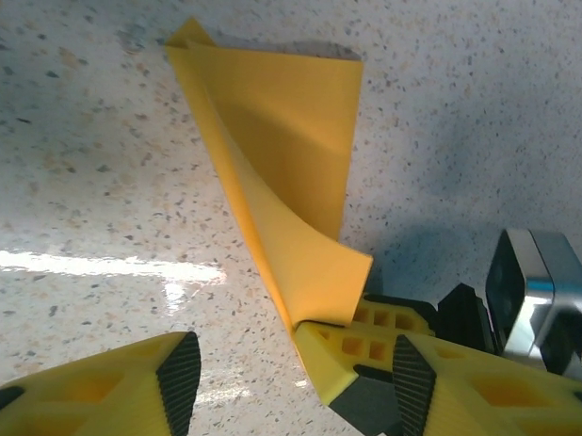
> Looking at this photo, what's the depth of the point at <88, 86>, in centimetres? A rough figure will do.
11 cm.
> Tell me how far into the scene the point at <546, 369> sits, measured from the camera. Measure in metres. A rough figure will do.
0.14 m.
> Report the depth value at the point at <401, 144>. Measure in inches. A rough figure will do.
7 in.
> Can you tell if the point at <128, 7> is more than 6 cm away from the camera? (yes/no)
Yes.
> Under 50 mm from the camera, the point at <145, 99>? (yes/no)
No.
